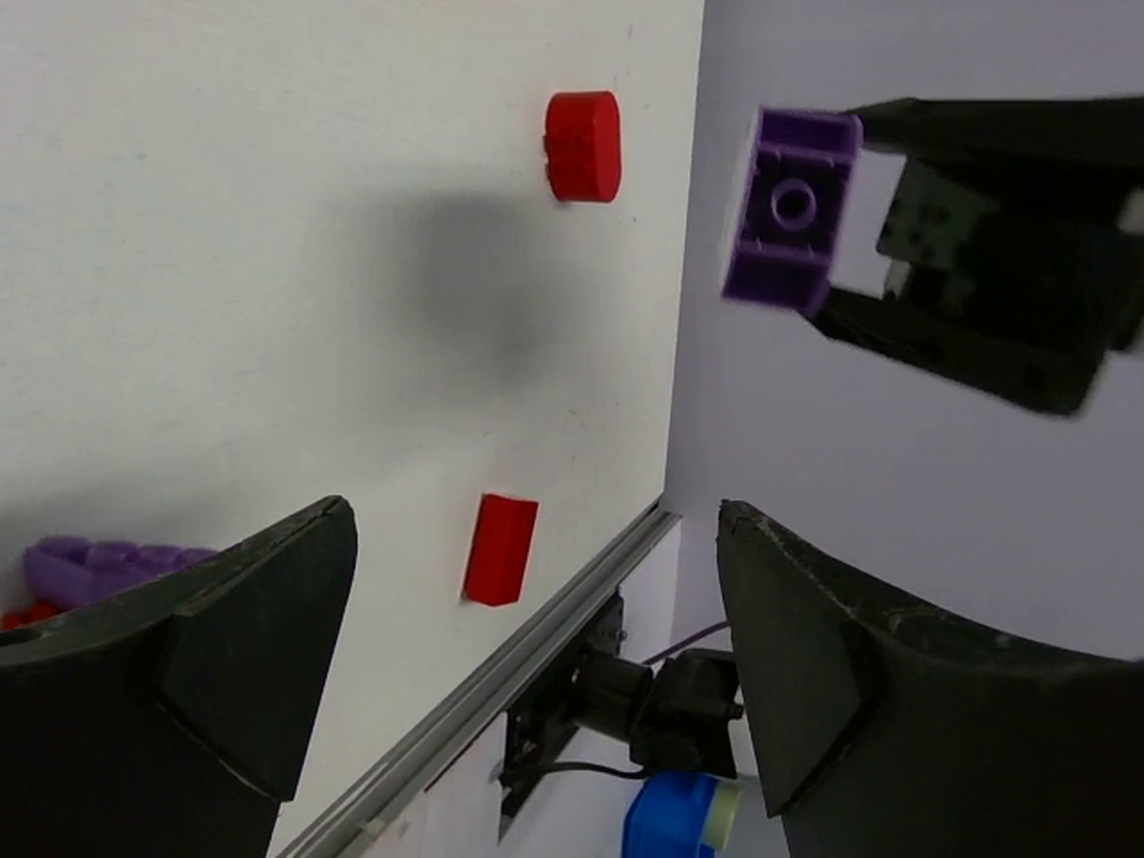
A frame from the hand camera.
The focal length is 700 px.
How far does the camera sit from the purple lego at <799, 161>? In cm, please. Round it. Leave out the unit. 21
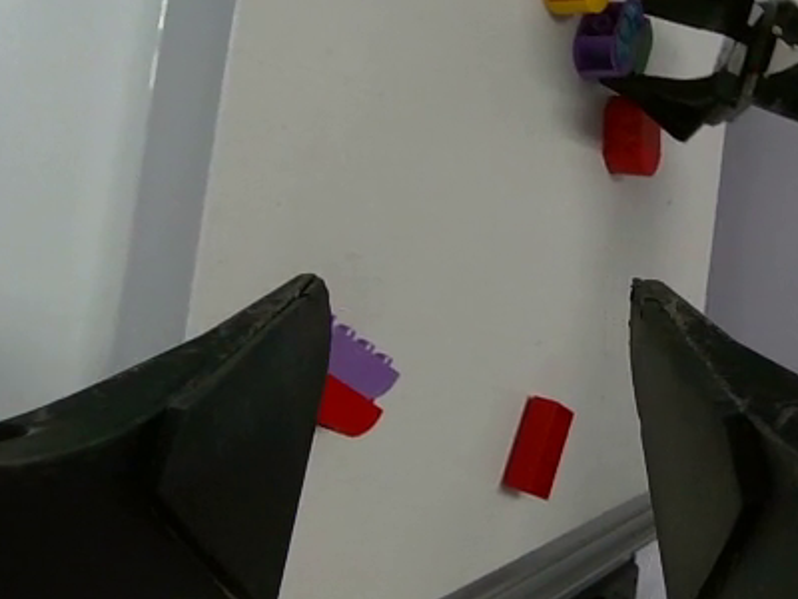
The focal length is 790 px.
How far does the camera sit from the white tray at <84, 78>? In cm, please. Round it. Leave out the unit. 27
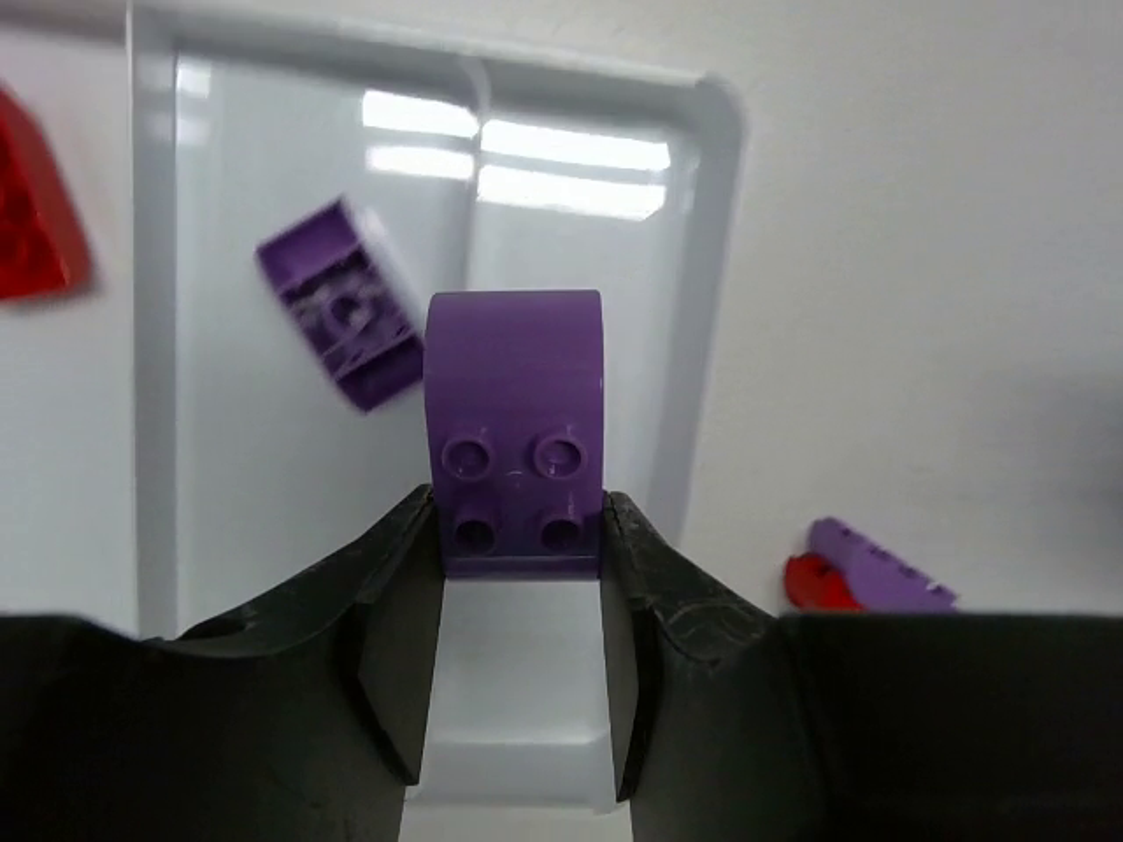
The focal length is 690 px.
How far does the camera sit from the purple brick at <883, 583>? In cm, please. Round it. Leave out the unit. 27
